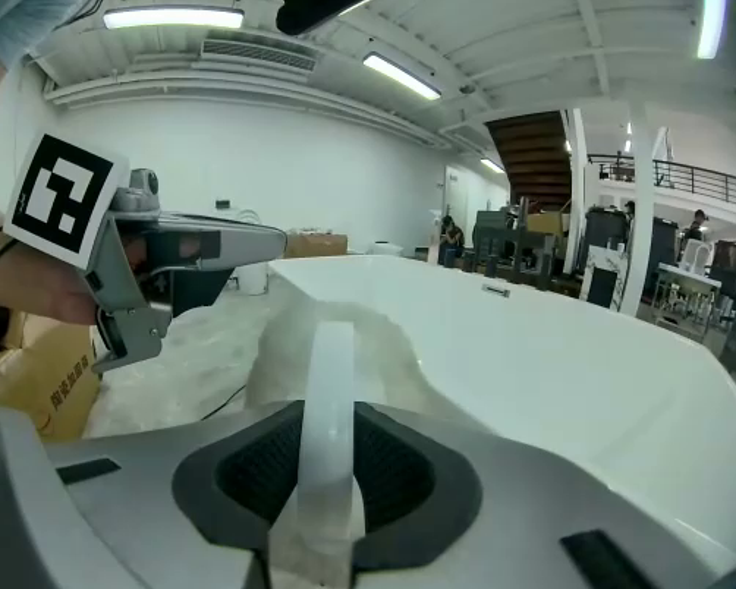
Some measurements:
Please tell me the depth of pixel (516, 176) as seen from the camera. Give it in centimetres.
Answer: 367.5
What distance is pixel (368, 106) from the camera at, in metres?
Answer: 2.637
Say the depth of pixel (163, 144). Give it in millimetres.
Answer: 1651
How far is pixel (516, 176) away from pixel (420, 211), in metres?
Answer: 2.037
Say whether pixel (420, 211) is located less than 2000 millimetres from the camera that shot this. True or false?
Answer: False.
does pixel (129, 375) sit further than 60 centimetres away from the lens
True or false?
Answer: True.
